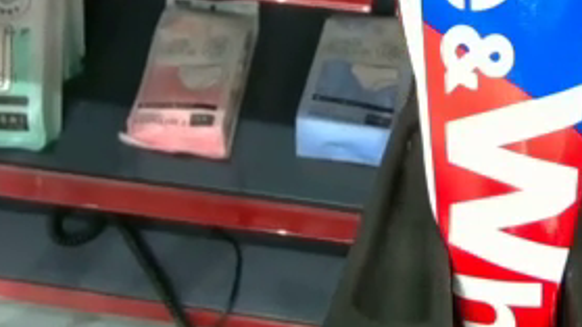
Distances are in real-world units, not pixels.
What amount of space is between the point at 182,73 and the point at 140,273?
469 millimetres

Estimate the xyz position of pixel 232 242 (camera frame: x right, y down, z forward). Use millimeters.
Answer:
(-88, 129, 1155)

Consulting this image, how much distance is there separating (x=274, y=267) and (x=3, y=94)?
49.0 cm

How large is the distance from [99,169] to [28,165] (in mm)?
77

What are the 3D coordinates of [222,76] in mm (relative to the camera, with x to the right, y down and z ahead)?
(-73, -99, 797)

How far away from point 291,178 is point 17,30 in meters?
0.332

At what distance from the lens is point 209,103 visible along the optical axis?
2.567ft

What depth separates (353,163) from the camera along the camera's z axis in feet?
2.495

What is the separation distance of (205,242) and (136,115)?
0.413m

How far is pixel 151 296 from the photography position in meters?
1.148

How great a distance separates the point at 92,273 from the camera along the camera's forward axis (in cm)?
119.2

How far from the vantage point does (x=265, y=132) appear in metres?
0.799

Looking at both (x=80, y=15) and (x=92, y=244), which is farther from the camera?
(x=92, y=244)

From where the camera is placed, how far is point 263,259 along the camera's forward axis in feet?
3.730

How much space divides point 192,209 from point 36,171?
174mm

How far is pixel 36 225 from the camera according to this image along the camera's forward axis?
124.7cm

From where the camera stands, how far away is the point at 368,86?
75.4 centimetres

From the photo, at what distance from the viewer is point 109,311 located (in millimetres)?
1202

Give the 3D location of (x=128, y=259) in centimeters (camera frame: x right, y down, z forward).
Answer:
(-25.4, 15.5, 118.6)
